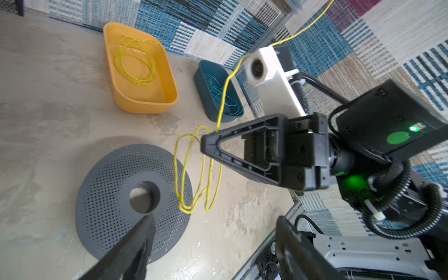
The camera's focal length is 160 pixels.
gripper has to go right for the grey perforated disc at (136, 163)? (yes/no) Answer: no
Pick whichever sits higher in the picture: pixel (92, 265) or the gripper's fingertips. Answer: The gripper's fingertips are higher in the picture.
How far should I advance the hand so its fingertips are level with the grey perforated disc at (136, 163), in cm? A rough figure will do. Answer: The grey perforated disc at (136, 163) is 19 centimeters ahead.
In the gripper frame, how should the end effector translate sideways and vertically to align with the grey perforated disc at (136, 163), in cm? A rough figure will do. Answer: To line the gripper up with the grey perforated disc at (136, 163) in its own frame, it should move 15 centimeters to the left and 10 centimeters down.
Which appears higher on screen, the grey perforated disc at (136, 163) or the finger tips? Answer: The grey perforated disc at (136, 163) is higher in the camera image.
